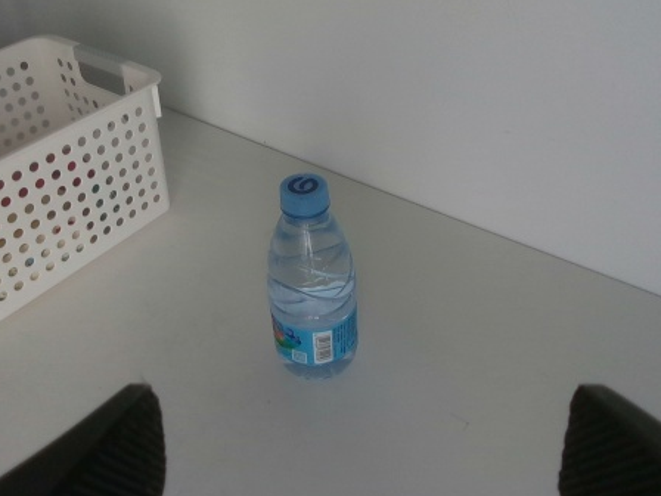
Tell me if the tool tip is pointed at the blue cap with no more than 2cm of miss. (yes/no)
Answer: No.
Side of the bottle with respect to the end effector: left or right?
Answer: Left.
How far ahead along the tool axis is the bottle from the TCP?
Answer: 30.9cm.
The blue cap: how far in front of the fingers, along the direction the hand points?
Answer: 30.1cm.
